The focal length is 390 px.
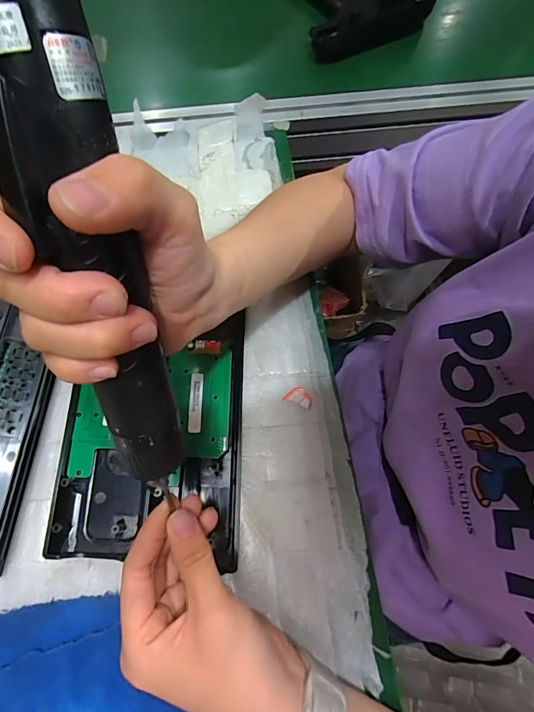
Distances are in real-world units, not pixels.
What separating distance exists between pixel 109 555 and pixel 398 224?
325mm

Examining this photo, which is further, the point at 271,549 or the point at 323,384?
the point at 323,384

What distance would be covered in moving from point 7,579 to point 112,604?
0.262ft

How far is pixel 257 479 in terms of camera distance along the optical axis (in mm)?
312

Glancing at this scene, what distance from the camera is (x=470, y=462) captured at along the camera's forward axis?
0.898 ft

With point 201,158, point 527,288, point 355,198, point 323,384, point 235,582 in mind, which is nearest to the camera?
point 527,288

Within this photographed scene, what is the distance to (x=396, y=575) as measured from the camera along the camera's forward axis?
1.333 ft

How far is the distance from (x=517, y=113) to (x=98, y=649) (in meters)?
0.427

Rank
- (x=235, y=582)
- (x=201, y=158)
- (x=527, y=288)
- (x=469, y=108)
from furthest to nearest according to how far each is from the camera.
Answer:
(x=469, y=108), (x=201, y=158), (x=235, y=582), (x=527, y=288)

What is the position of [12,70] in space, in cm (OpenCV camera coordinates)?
(-7.2, -8.0, 9.7)

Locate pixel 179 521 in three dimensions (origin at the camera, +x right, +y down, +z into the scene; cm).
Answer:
(-5.3, 9.4, 22.2)

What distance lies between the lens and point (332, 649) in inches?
10.94

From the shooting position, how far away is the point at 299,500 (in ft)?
1.018

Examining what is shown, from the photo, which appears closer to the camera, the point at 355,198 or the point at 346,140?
the point at 355,198

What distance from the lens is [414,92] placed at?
1.584ft

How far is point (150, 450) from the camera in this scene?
0.178 m

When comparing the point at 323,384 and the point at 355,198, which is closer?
the point at 355,198

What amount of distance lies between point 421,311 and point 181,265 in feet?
0.704

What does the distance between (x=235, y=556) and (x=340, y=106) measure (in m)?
0.495

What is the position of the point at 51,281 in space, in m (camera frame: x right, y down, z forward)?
(-0.073, -0.025, 0.120)

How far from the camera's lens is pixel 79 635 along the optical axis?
25.6cm

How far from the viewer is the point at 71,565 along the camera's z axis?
0.904 ft

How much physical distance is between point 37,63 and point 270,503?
292mm
